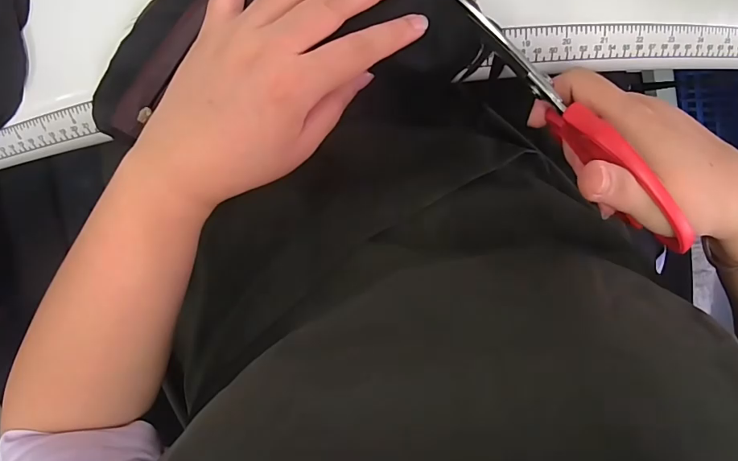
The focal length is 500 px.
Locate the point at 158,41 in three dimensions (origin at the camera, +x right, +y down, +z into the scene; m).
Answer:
(-0.118, -0.107, 0.247)

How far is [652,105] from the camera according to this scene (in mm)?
220

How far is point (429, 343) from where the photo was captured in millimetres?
218

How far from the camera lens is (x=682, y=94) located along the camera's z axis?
2.807 ft

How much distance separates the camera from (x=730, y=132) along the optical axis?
0.711 metres

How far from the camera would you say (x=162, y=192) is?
0.228 metres

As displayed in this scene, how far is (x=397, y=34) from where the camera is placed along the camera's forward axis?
23.7 centimetres

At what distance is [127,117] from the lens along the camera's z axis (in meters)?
0.264

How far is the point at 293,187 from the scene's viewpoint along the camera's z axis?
39.3 centimetres

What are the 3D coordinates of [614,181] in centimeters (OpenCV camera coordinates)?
(11.0, -2.1, 20.1)

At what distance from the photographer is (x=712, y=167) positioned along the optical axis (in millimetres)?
204
